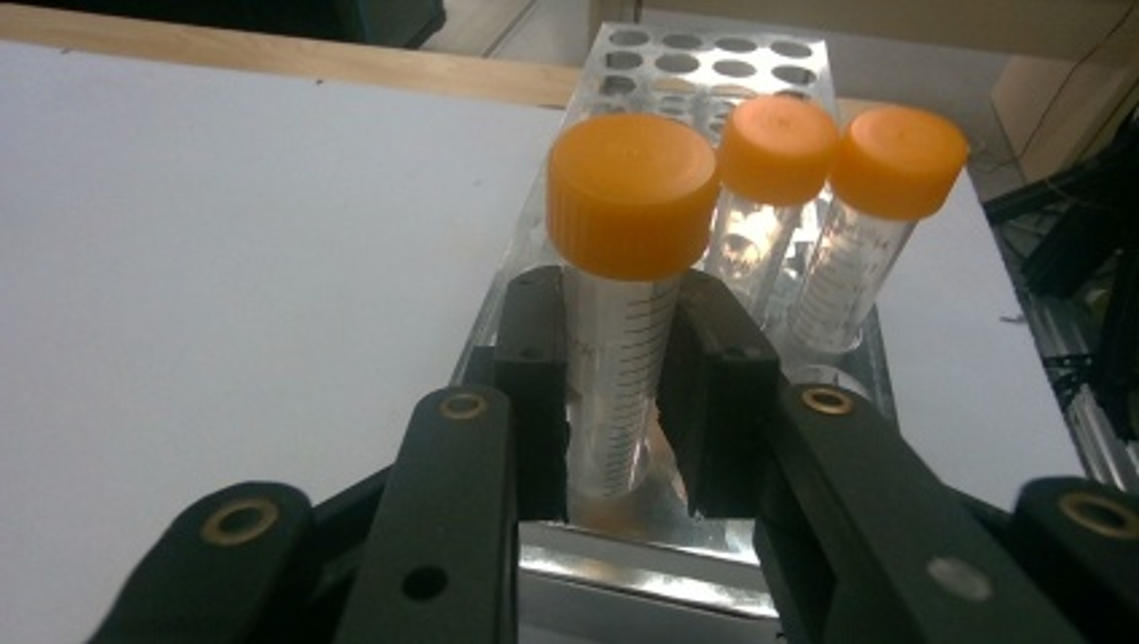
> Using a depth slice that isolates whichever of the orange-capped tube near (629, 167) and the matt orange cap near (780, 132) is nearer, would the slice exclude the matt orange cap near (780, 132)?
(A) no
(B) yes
(B) yes
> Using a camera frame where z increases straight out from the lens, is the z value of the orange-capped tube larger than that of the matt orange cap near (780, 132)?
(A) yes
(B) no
(B) no
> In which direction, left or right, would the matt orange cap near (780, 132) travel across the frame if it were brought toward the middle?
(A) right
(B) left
(B) left
